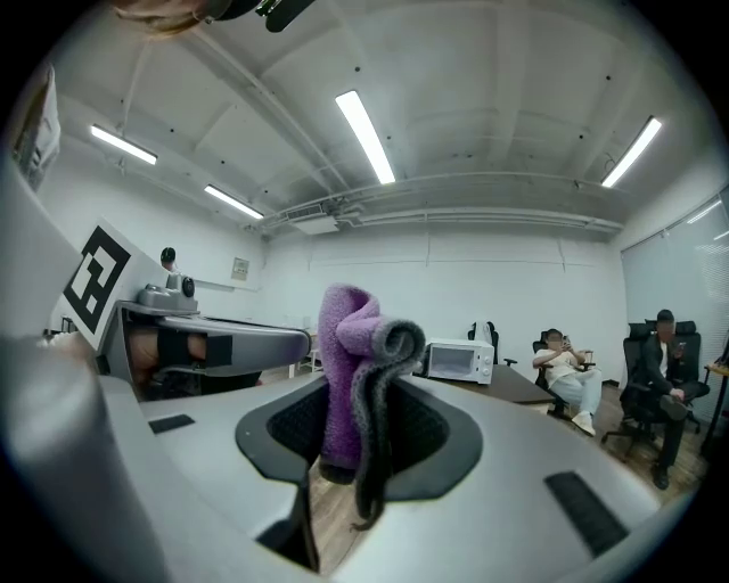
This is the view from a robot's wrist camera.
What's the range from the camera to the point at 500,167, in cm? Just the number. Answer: 216
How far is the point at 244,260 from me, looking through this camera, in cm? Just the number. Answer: 415
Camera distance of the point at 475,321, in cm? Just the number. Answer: 243
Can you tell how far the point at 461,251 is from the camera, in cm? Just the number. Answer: 272
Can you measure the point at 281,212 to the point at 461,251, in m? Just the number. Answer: 3.47
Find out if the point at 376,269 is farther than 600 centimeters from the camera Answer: no
